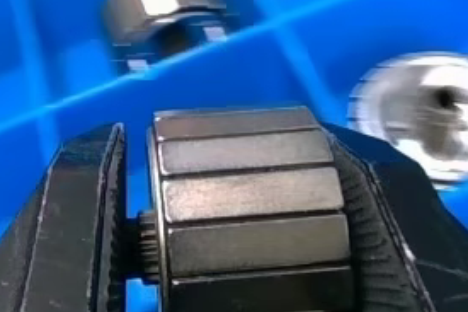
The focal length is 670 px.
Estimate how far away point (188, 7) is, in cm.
15.2
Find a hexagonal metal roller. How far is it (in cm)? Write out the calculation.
Location: (257, 234)
Endpoints: (141, 252), (348, 230)
Span in pixels = sqrt((348 - 141)^2 + (252 - 230)^2) = 208 px
Actual span: about 2.5 cm
Depth = focal length * actual span / span in pixels = 670 * 2.5 / 208 = 8.1 cm
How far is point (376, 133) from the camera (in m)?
0.131
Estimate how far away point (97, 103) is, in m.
0.138
